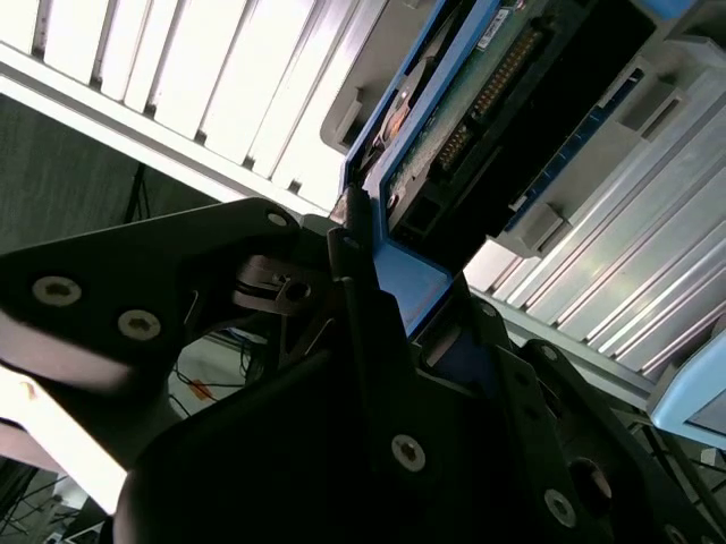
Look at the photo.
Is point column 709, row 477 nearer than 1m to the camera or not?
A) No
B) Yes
A) No
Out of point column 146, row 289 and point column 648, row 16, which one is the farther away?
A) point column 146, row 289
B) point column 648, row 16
B) point column 648, row 16
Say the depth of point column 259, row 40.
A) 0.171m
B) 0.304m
B) 0.304m
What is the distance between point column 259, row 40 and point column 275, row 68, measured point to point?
0.020m
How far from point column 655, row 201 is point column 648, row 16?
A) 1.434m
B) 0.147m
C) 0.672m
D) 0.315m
D) 0.315m
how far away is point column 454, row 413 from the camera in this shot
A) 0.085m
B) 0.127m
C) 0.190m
A) 0.085m
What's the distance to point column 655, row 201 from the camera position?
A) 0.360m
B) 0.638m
A) 0.360m
